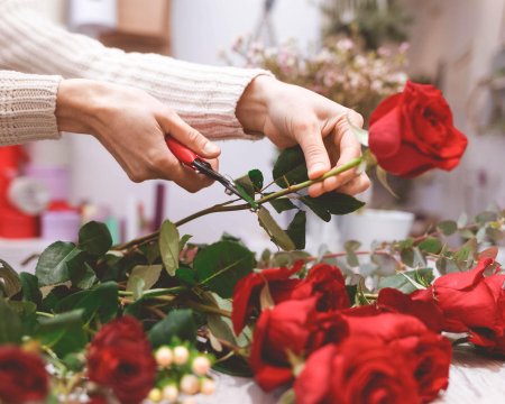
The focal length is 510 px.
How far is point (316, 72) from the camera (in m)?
0.931
